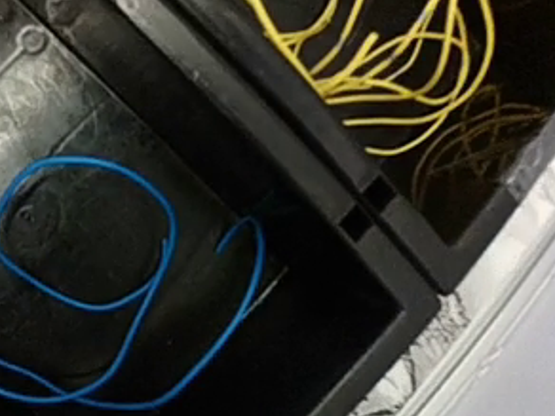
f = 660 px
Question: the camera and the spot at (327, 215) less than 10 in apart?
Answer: yes

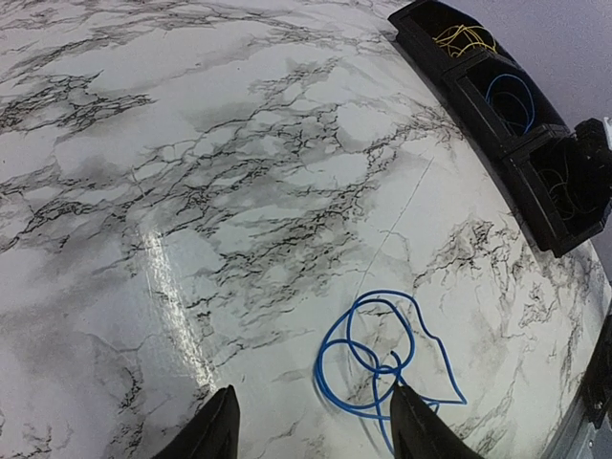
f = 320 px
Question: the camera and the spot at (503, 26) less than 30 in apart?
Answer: yes

